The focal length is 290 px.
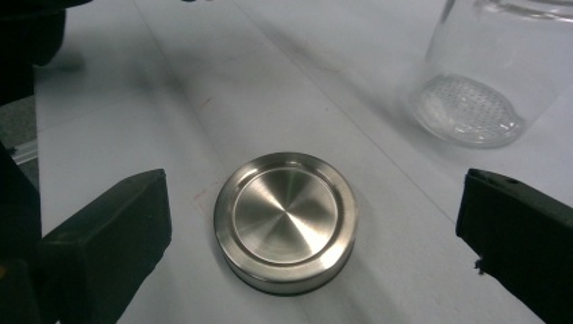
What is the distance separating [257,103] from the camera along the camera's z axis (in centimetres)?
21.9

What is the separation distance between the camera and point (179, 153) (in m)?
0.194

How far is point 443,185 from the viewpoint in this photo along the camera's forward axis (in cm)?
17.1

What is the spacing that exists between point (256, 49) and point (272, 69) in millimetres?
33

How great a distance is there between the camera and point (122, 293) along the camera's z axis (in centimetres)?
6.5

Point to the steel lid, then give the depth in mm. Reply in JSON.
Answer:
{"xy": [284, 220], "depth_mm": 143}

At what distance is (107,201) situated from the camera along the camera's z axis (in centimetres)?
6.9

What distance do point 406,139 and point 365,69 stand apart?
0.076m

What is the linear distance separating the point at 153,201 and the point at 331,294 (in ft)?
0.323

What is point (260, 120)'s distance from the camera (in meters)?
0.208

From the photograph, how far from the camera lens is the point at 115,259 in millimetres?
63

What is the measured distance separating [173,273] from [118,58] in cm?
20.7

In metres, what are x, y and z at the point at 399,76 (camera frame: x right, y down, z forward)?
(0.089, -0.067, 0.231)

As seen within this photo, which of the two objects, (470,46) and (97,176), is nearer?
(97,176)

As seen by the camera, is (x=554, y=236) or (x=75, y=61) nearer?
(x=554, y=236)

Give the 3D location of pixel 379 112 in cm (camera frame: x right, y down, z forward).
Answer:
(6.6, -3.5, 20.8)

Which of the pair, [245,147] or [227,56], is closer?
[245,147]

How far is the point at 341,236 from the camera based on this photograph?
0.448ft
